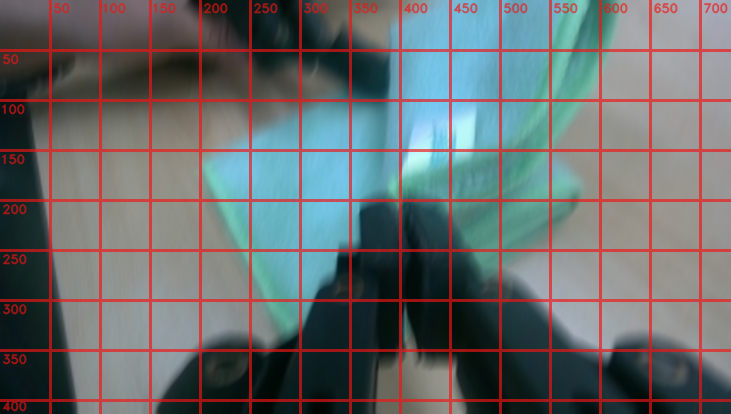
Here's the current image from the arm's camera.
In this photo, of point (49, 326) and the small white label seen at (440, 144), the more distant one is point (49, 326).
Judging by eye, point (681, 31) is 19.6 centimetres from the camera.
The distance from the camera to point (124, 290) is 17.4 centimetres.
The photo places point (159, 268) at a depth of 17.7 centimetres.
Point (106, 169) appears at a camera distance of 21.5 centimetres.
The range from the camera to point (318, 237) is 17.1 centimetres.
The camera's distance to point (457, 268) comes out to 7.3 centimetres.
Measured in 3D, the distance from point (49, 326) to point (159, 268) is 5.5 centimetres.
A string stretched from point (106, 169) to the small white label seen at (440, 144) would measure 19.3 centimetres.
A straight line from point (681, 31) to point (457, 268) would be 21.9 centimetres long.
